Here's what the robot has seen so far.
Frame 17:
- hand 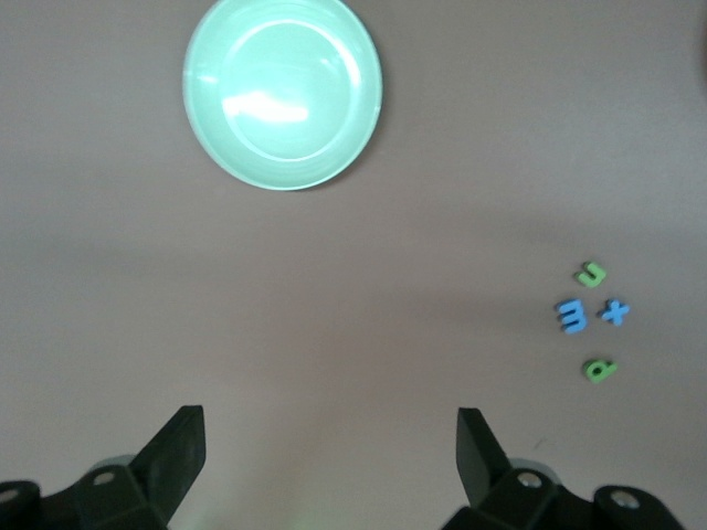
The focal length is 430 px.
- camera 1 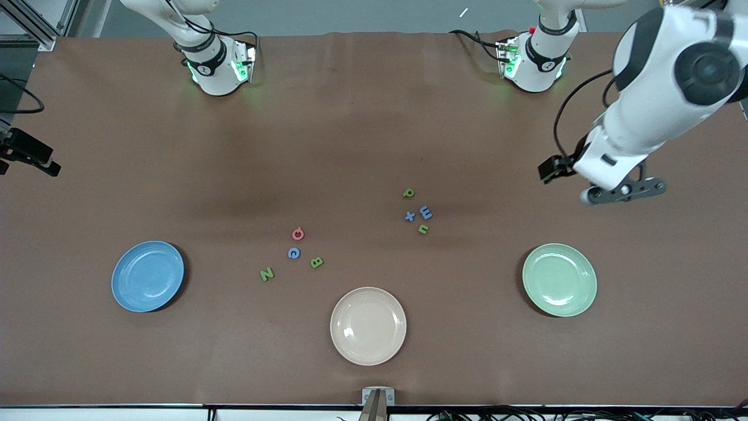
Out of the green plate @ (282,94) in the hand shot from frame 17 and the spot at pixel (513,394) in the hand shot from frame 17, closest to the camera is the green plate @ (282,94) in the hand shot from frame 17.
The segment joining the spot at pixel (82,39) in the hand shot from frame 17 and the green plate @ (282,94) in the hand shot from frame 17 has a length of 22 cm.
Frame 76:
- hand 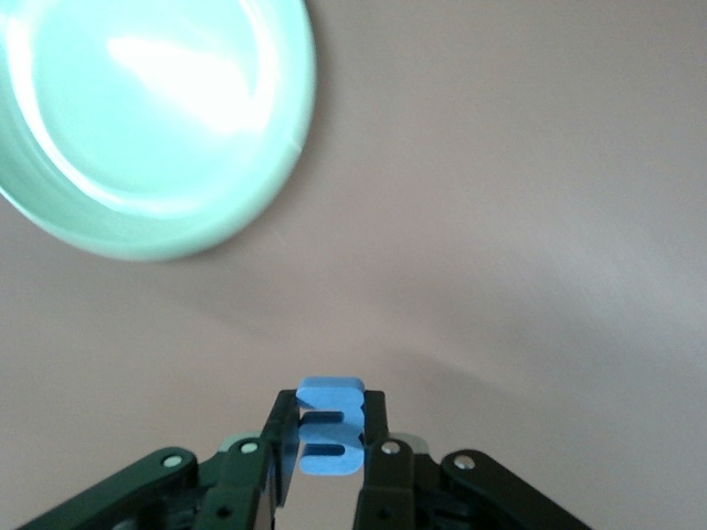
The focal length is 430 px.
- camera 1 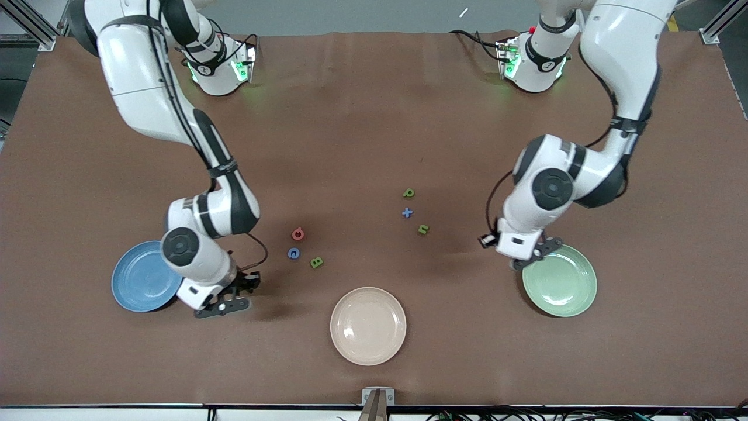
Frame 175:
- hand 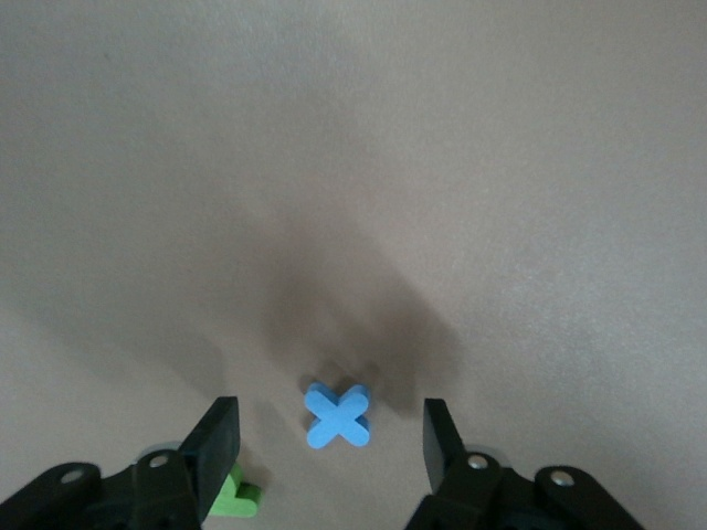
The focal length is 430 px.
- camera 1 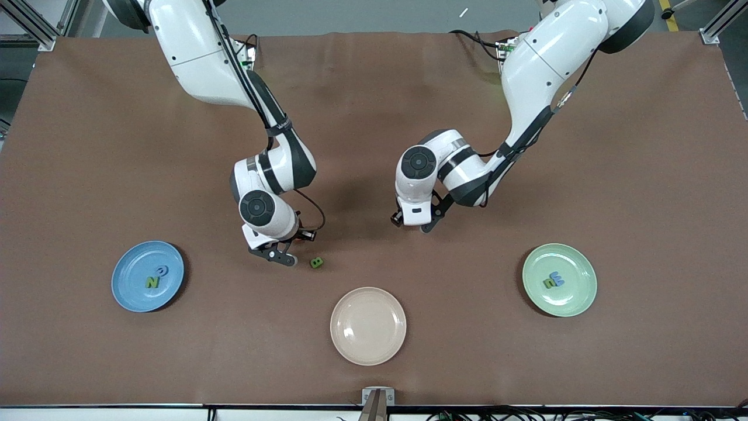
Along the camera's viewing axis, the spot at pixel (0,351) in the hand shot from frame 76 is 28 cm out.
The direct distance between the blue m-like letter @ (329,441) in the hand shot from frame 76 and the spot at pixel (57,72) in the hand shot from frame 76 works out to 26 cm.
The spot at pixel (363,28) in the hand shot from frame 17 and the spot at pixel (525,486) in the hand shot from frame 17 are 42 cm apart.
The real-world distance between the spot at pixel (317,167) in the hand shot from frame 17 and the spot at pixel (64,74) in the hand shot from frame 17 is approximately 30 cm.
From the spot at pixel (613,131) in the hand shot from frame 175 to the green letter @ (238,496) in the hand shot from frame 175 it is 19 cm.
